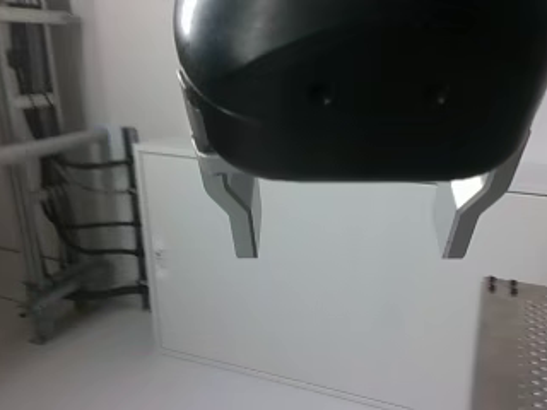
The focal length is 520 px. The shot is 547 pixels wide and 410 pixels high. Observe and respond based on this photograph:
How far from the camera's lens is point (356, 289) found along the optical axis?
139.5cm

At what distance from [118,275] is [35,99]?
69.4 centimetres

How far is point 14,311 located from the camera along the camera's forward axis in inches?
81.59

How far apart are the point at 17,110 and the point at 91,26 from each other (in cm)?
36.7

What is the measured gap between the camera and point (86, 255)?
197.7 centimetres

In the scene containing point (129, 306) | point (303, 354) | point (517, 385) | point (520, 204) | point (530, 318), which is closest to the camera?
point (517, 385)

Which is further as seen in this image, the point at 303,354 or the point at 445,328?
the point at 303,354

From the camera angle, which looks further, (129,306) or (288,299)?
(129,306)

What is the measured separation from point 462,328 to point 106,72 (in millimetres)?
1400

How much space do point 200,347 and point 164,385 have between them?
158 millimetres

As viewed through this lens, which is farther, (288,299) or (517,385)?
(288,299)

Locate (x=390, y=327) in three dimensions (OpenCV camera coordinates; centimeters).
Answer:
(31.8, 33.3, 138.5)

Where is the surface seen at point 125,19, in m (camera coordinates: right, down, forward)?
(-0.472, -0.594, 1.733)

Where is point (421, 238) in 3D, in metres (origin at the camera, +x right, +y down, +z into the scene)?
(0.370, 0.083, 1.274)

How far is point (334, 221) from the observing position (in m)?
1.359

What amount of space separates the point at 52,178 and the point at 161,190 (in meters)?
0.490

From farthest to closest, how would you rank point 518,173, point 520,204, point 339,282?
point 339,282
point 518,173
point 520,204

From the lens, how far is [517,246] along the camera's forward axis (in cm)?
118.6

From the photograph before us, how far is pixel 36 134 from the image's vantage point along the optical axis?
1773 mm

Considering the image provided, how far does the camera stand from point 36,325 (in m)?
1.825

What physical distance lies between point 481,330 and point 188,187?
1.036m

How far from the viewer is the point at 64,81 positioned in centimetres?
191.1

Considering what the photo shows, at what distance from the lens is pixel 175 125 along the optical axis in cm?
178.2
